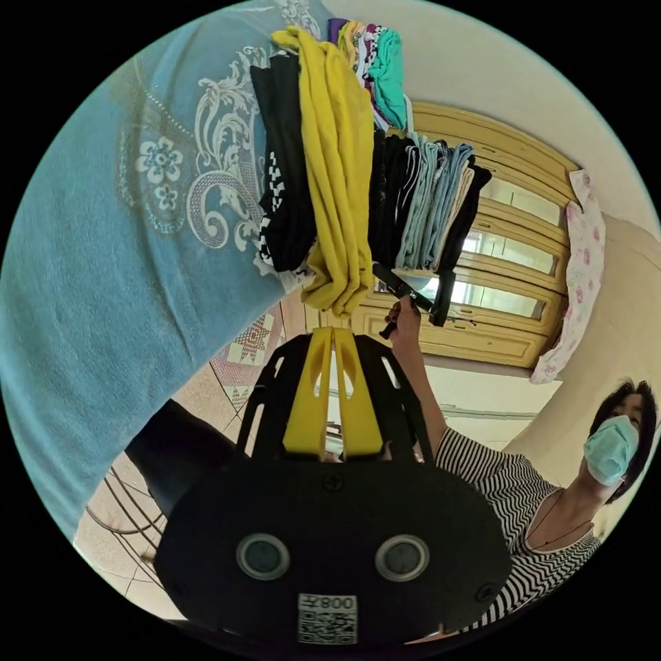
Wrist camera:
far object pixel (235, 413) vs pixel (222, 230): Pixel (235, 413)
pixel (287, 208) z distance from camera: 20 cm
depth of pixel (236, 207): 17 cm
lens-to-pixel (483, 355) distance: 154 cm
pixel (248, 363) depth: 117 cm
